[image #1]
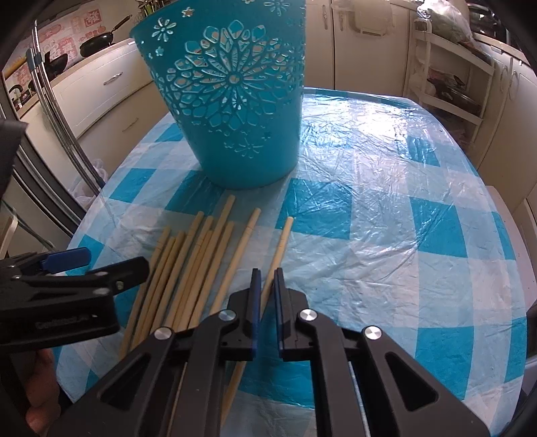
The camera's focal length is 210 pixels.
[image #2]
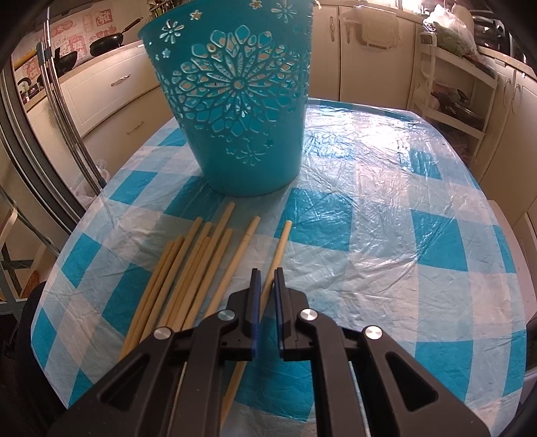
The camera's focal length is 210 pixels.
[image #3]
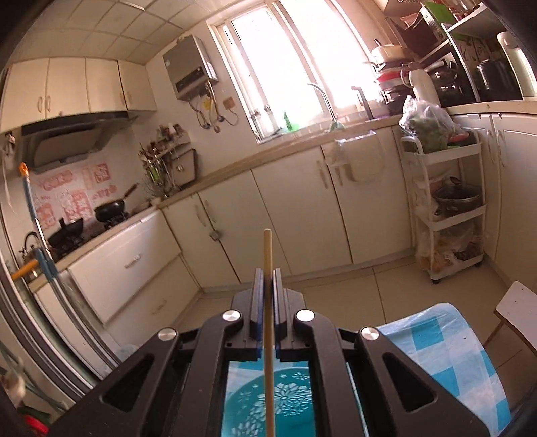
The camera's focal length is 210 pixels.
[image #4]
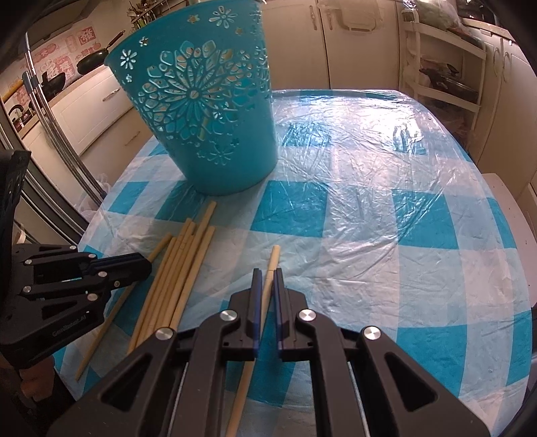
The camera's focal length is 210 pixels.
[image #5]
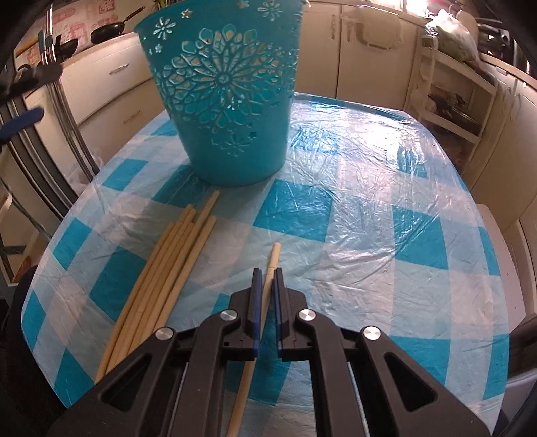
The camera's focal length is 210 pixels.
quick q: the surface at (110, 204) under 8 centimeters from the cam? no
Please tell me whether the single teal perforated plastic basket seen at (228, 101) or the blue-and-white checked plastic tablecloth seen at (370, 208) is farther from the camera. I'd go with the blue-and-white checked plastic tablecloth.
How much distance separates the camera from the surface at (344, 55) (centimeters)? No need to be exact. Somewhere near 69 centimeters.
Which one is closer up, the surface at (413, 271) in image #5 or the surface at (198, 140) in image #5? The surface at (413, 271) in image #5 is closer.
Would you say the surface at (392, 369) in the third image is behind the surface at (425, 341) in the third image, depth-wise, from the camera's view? no
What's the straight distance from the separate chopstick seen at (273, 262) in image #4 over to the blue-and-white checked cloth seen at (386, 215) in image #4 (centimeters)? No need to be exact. The distance is about 9 centimeters.
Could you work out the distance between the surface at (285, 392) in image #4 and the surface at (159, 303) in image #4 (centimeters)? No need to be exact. 11 centimeters
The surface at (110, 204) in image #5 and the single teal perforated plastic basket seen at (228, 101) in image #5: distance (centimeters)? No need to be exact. Estimated: 18 centimeters.
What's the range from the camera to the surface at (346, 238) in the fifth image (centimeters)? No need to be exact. It's roughly 14 centimeters from the lens.
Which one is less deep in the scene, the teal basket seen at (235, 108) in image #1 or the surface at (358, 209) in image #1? The teal basket seen at (235, 108) in image #1 is the nearer one.
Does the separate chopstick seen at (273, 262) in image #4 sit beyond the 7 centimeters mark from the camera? yes
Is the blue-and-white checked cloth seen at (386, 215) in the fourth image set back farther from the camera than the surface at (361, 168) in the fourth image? no
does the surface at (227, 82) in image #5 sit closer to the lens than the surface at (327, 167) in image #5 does yes
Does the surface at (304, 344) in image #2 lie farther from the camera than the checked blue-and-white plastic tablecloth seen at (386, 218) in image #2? no
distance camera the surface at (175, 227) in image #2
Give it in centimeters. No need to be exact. Close to 17 centimeters.
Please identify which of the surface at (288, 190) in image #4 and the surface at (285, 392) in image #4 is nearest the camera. That would be the surface at (285, 392) in image #4.
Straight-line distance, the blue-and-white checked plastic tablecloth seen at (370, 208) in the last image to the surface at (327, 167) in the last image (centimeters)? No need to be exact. Close to 6 centimeters.
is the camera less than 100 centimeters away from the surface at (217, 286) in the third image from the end no
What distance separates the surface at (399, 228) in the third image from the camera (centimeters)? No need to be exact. 93 centimeters from the camera.
